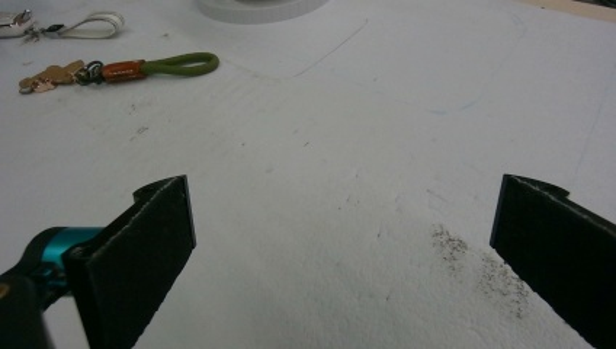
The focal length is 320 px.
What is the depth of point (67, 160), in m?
0.224
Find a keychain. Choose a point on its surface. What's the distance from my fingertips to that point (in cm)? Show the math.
Where the fingertips would meet: pixel (332, 192), depth ≈ 11.2 cm
Keychain: pixel (193, 64), depth ≈ 28.8 cm
Forward = object depth - fingertip depth = 28.8 - 11.2 = 17.6 cm
Right of the fingertips ≈ -11.3 cm
Down from the fingertips ≈ -10.7 cm
Straight-line distance = sqrt(forward^2 + right^2 + down^2) = sqrt(17.6^2 + (-11.3)^2 + (-10.7)^2) = 23.5 cm
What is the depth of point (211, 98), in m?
0.257
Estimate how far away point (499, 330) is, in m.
0.139
